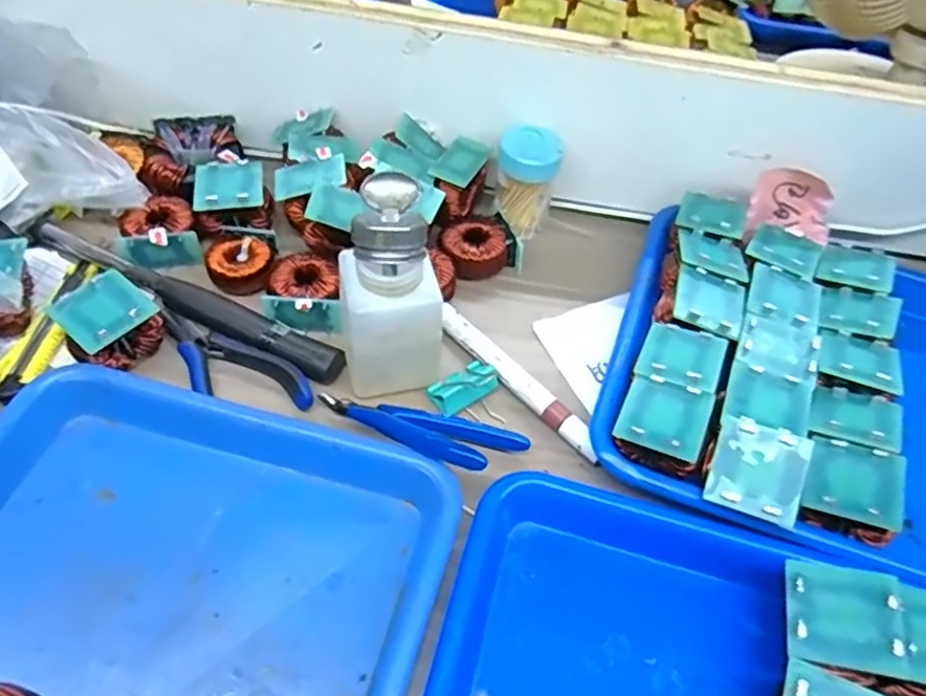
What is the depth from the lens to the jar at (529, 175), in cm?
48.2
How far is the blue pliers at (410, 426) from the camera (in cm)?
38.3
